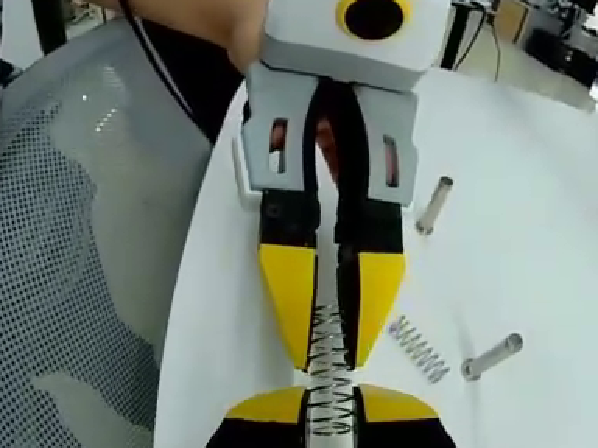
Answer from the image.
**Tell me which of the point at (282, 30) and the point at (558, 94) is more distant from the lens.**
The point at (558, 94).

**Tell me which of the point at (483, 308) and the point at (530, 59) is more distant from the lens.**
The point at (530, 59).

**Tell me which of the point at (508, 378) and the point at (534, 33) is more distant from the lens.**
The point at (534, 33).

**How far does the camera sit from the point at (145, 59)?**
25 centimeters.

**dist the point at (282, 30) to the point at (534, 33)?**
509 centimeters.

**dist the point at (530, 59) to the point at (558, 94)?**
107 centimeters.

